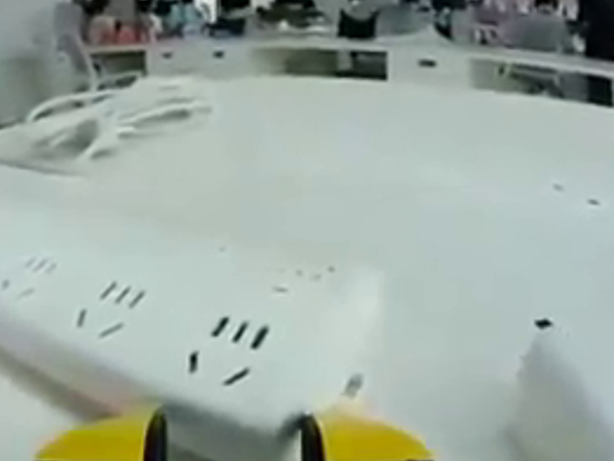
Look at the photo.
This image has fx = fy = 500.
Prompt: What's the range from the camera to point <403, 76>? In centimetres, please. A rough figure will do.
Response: 218

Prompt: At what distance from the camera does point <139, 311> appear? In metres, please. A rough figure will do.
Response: 0.15

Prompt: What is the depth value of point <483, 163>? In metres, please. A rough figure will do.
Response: 0.40

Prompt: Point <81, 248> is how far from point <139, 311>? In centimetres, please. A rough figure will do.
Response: 5

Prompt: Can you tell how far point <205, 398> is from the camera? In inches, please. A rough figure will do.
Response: 5

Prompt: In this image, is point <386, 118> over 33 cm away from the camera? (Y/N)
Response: Y

